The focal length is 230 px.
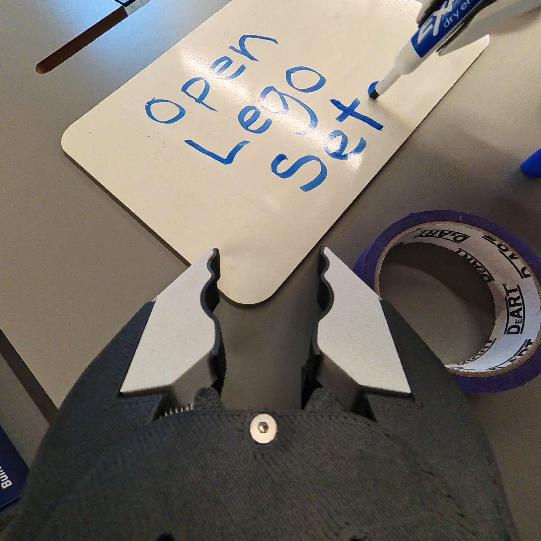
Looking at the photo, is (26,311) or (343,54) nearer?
(26,311)

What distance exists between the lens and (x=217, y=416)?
0.172 feet

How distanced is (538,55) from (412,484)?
332 mm

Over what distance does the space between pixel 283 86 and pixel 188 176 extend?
116mm

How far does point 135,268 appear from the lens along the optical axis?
0.158 meters

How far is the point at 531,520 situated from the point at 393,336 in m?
0.133

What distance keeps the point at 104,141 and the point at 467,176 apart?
0.286m

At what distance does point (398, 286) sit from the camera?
14.4 cm

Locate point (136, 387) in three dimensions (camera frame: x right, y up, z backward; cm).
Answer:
(-3.7, -3.2, -6.2)

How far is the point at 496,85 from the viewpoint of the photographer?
0.605ft

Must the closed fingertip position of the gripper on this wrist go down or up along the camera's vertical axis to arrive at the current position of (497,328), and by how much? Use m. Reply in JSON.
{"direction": "down", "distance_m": 0.048}

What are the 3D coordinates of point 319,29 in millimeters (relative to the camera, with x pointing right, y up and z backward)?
(46, 227, -214)

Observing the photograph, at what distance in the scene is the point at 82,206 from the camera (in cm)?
17.5

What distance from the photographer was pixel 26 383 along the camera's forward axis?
172mm

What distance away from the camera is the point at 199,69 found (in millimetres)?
209

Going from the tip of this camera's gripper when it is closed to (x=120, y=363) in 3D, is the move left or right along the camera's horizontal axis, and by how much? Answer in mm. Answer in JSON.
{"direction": "left", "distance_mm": 45}

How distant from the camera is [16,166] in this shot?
190 mm

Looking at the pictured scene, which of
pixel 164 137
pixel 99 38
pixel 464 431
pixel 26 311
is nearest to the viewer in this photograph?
pixel 464 431

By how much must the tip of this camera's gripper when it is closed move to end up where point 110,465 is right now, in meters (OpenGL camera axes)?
(-0.031, -0.053, 0.108)

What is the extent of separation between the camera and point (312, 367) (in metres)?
0.076

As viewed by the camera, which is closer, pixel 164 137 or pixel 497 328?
pixel 497 328

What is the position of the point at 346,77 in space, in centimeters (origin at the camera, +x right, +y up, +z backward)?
(6.5, 16.7, -19.5)

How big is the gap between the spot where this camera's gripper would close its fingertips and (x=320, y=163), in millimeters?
80

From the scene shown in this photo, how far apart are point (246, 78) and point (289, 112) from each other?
2.19 inches

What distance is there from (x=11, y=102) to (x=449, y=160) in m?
0.384

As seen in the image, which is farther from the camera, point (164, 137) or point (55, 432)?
point (164, 137)

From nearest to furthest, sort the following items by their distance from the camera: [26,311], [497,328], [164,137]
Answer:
1. [497,328]
2. [26,311]
3. [164,137]
